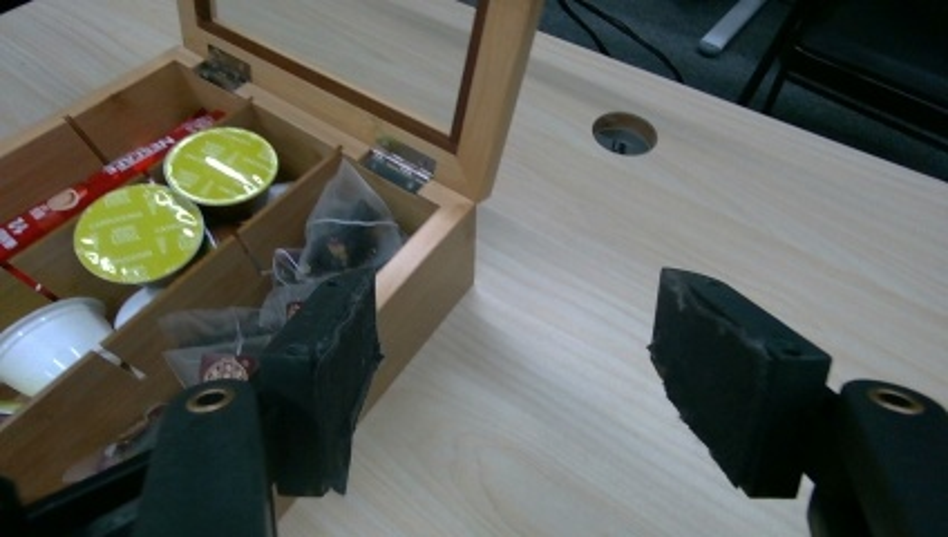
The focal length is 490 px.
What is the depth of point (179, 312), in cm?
21.2
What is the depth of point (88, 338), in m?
0.226
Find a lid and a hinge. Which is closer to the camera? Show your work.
Lid: pixel (399, 68), depth: about 41.6 cm
Hinge: pixel (396, 162), depth: about 25.0 cm
Depths: 25.0 < 41.6
Answer: hinge
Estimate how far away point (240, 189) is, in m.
0.243
